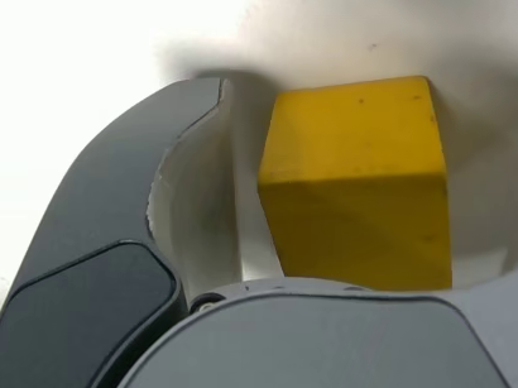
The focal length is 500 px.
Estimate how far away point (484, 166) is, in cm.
14.3
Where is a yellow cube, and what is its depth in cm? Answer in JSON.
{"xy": [356, 178], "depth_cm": 10.7}
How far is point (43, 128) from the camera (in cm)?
17.2
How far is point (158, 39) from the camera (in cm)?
14.1
